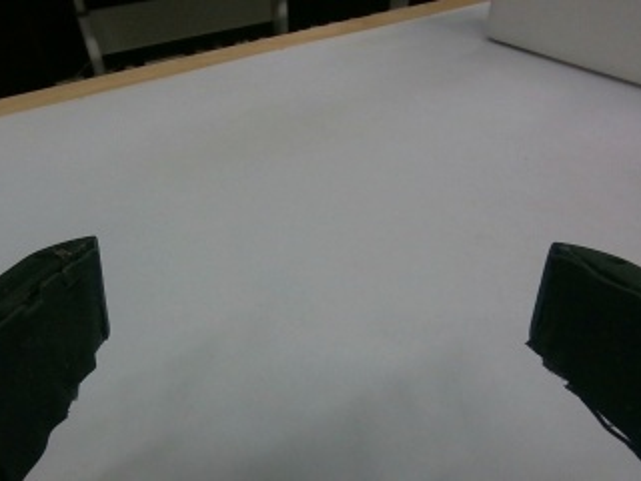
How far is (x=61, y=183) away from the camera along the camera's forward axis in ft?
0.856

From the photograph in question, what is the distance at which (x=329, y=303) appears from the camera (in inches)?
7.72

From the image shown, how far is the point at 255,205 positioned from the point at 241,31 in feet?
6.075

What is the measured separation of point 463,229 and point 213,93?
241 millimetres

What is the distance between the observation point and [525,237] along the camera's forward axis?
0.234 meters

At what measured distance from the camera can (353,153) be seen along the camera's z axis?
0.292 meters

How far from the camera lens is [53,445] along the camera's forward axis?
142 millimetres

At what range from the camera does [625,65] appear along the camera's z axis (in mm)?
371

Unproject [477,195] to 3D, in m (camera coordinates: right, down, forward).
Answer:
(0.090, -0.026, 0.260)

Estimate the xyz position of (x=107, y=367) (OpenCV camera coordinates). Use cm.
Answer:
(-8.5, 5.1, 16.6)

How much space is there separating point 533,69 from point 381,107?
159 mm

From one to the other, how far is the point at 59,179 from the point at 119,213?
0.062 meters

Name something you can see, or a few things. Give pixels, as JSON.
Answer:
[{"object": "pale wood strip", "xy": [155, 77]}]

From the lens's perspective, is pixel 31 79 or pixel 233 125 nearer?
pixel 233 125

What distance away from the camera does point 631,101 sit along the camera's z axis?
1.166ft

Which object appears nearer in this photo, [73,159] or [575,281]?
[575,281]

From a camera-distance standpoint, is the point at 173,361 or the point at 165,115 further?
the point at 165,115

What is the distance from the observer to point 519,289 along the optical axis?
0.678 feet
